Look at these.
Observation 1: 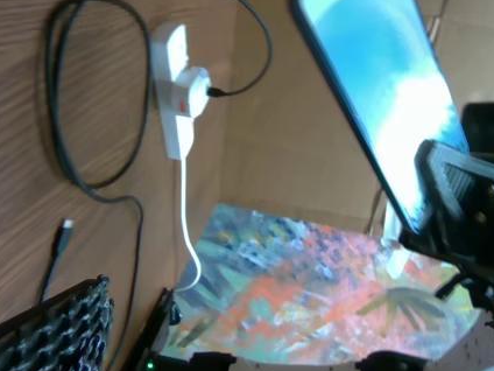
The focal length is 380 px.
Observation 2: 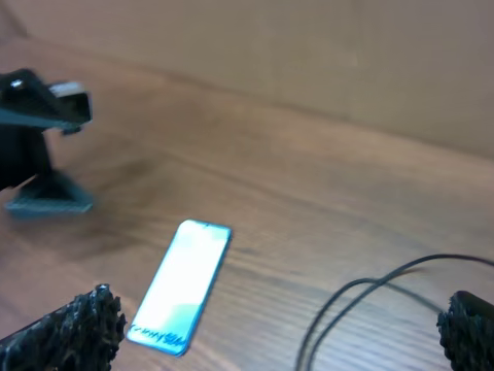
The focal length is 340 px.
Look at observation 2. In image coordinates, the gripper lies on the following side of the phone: right.
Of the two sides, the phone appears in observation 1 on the right.
